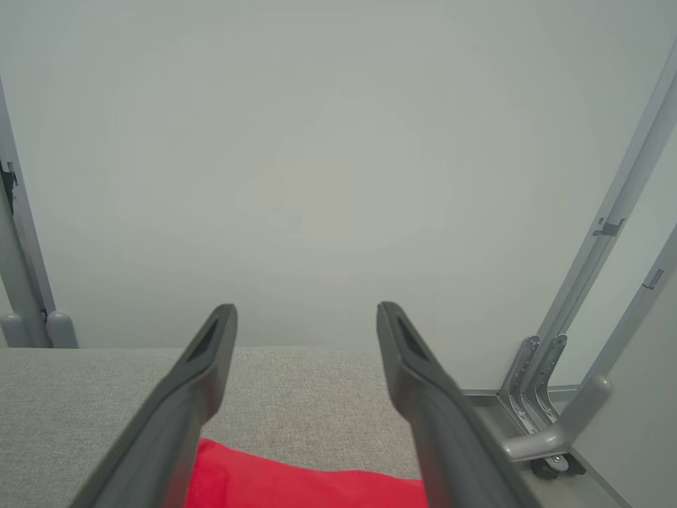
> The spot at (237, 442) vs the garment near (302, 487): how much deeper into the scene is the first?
2.0 inches
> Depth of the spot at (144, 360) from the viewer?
13.5 inches
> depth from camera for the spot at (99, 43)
17.3 inches
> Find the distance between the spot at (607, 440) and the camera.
25.2 inches
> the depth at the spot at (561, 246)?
27.9 inches
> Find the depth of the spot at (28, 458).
8.3 inches
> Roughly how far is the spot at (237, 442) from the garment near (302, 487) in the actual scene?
3.1 inches
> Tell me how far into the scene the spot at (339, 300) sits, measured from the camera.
26.3 inches
